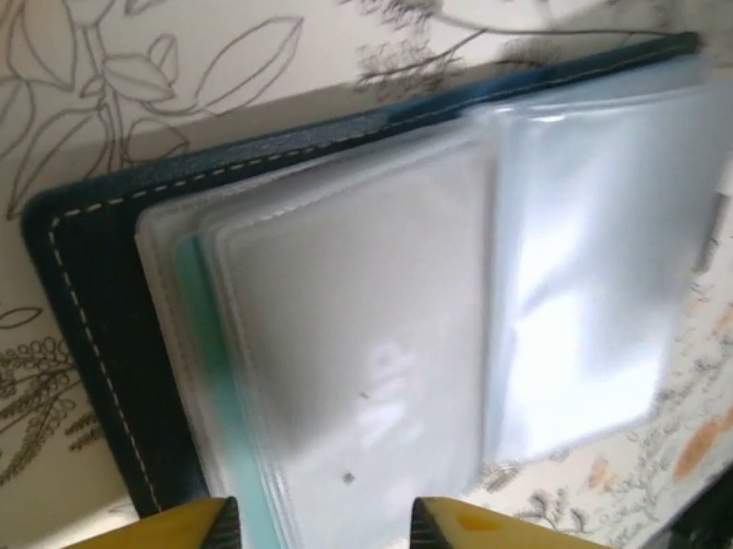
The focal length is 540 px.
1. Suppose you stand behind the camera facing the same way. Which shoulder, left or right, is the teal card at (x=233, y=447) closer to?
left
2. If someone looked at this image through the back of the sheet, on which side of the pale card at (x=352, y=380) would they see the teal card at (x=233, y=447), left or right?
right
